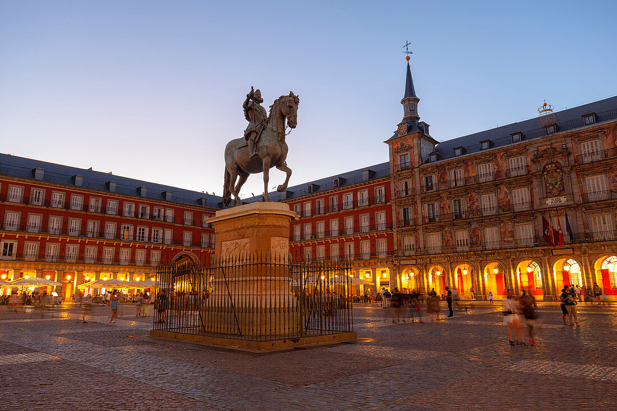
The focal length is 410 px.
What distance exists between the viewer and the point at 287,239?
9977 millimetres

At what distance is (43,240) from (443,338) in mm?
40219

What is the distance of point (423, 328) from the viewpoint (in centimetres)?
1342

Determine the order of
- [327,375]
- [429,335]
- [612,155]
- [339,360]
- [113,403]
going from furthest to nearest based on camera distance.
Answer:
[612,155] → [429,335] → [339,360] → [327,375] → [113,403]

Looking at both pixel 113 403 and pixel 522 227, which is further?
pixel 522 227

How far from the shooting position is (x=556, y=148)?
32906 millimetres

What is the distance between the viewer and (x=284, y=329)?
9.19 m

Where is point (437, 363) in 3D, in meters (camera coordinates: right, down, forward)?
(2.12, 2.61, 6.78)

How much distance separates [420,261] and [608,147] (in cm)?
1727

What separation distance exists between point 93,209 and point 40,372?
4041 cm

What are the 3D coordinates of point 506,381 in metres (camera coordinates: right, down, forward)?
(2.60, 2.32, 5.41)

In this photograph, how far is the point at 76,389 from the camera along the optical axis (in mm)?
5078

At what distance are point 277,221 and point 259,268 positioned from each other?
1.17 meters

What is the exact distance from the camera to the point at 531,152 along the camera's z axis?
112ft

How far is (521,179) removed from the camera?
3434 cm

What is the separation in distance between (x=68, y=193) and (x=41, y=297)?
48.1 ft

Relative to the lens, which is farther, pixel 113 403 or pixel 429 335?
pixel 429 335

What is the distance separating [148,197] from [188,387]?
4581 centimetres

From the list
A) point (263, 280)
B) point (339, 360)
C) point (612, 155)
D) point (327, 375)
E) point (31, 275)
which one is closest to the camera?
point (327, 375)

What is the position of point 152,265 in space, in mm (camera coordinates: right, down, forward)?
(-17454, 6706, 45969)

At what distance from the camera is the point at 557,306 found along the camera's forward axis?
25047 millimetres

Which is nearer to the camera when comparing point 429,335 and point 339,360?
point 339,360

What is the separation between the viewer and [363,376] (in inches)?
227
